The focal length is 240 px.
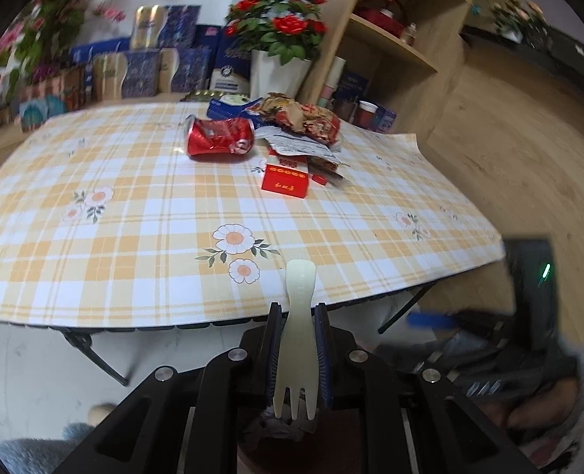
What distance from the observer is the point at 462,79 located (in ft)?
2.013

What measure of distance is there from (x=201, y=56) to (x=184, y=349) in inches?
35.12

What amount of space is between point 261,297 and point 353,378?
0.130 meters

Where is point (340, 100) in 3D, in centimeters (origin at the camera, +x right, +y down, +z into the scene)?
(16.4, -47.6, 73.9)

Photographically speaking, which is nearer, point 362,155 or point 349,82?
point 362,155

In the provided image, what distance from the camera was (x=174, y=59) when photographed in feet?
1.827

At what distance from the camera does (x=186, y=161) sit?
300 mm

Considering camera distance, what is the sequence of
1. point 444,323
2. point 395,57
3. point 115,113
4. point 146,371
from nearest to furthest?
point 444,323, point 115,113, point 146,371, point 395,57

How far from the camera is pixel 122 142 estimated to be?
0.981 feet

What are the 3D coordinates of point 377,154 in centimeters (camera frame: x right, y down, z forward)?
(21.4, -21.2, 56.2)

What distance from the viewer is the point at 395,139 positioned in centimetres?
79.8

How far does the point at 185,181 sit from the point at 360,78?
955 millimetres

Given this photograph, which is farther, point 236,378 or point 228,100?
point 228,100

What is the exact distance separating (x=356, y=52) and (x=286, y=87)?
20.34 inches

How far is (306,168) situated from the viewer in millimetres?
322

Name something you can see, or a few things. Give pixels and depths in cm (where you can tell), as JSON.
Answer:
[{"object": "crumpled snack bag", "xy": [302, 117], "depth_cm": 36.8}, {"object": "crushed red can", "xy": [219, 137], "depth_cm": 30.2}, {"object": "red box", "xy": [285, 180], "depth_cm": 29.3}, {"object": "brown trash bin", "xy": [298, 469]}, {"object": "pale plastic fork", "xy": [298, 332], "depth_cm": 12.2}, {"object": "printed paper sheet", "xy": [298, 145]}]

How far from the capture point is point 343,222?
0.977ft

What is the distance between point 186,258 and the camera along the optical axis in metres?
0.194
